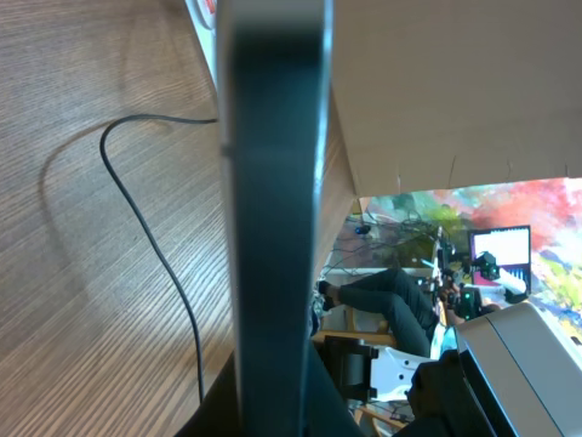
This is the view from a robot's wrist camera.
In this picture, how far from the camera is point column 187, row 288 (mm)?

That's 444 mm.

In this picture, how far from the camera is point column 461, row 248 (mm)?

Maybe 2378 mm.

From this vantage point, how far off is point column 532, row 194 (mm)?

About 2347 mm.

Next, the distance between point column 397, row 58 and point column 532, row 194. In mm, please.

Around 1984 mm, point to point.

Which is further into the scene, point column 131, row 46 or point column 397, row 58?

Point column 397, row 58 is more distant.

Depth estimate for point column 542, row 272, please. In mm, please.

I'd say 2587 mm.

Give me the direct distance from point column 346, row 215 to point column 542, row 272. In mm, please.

~2257 mm

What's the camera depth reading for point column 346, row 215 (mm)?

Close to 937 mm.

